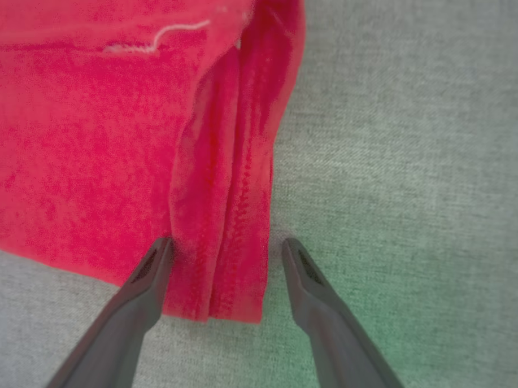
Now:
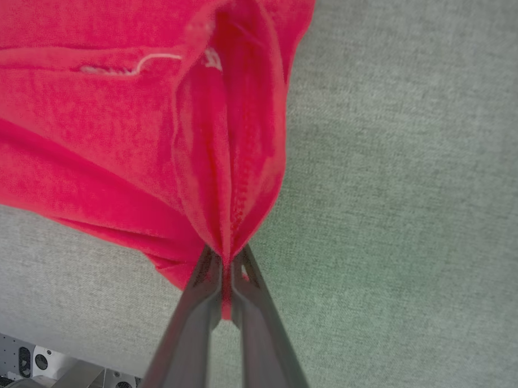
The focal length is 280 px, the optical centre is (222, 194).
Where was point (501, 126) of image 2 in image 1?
[496, 284]
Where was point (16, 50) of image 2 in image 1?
[15, 212]
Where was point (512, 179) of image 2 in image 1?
[514, 335]
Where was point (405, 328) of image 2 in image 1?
out of view
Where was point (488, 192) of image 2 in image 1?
[492, 349]
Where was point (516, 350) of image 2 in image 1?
out of view
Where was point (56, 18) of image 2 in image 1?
[52, 185]
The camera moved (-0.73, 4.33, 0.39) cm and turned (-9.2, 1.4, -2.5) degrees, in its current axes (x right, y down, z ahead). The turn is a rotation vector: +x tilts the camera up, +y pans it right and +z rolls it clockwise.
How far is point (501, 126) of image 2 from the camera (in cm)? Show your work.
In image 1: (496, 284)
Lens distortion: too large to triangulate
Depth by eye ≈ 9.5 cm
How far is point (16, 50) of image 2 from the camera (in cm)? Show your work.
In image 1: (15, 212)
Lens distortion: too large to triangulate
Depth by eye ≈ 11.0 cm
